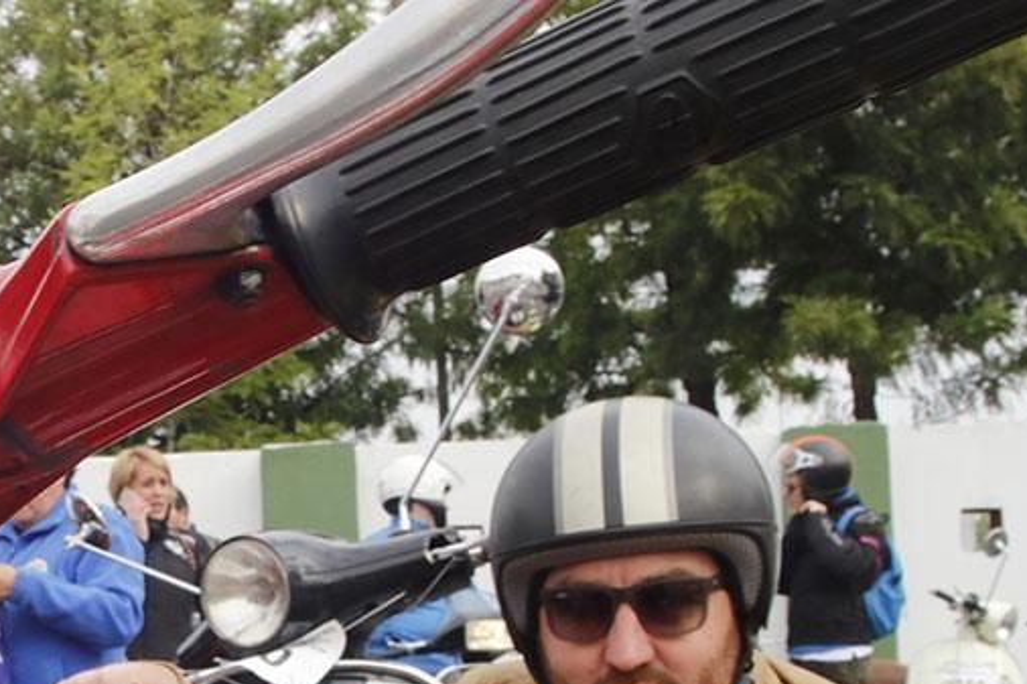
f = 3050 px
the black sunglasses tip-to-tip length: 0.16 metres
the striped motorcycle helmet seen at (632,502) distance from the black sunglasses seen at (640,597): 0.09 metres
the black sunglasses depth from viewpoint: 2.67 metres
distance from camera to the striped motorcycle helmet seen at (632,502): 2.65 metres
